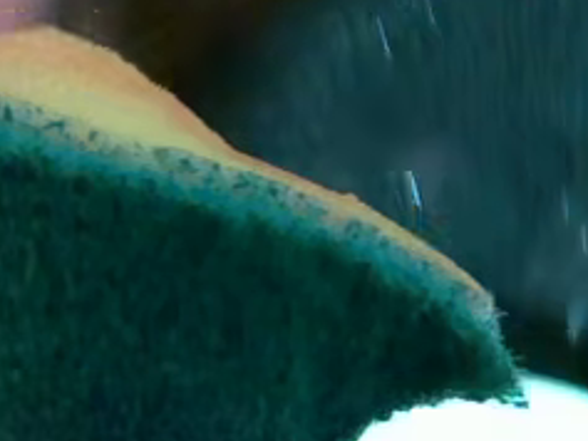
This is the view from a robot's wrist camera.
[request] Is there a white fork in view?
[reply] No, there isn't one.
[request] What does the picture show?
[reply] A blurry close-up of a dark teal, fuzzy-edged object with a tan upper edge, against a dark, streaky background with a bright white patch at the lower right.
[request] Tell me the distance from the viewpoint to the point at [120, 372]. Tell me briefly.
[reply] I'd say 6.7cm.
